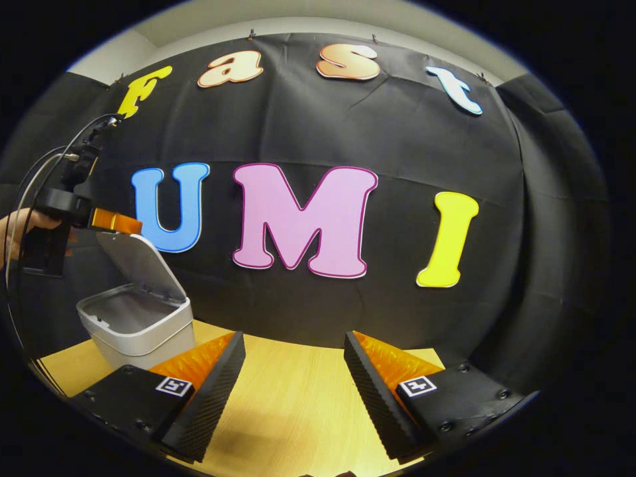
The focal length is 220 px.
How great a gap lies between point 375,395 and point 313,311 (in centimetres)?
52.8

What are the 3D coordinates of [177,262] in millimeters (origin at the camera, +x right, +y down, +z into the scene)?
(-435, 82, 547)

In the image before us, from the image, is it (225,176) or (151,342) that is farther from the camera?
(225,176)

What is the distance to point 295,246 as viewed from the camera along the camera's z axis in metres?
0.514

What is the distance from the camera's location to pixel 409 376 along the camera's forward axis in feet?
0.248

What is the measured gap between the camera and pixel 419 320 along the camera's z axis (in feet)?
1.855

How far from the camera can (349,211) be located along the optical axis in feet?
1.608

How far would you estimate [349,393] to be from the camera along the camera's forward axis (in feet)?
1.325

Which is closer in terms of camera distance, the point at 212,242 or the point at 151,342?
the point at 151,342

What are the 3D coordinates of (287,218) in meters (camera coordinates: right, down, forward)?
(-0.073, -0.055, 0.497)

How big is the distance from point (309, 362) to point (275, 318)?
0.190 meters

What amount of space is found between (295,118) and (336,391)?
2.627 ft

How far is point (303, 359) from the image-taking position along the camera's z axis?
0.547m

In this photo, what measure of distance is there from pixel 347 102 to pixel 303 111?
124 mm

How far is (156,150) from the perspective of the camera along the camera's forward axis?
18.33 inches

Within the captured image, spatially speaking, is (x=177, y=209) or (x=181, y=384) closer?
(x=181, y=384)

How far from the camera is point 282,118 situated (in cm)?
45.4
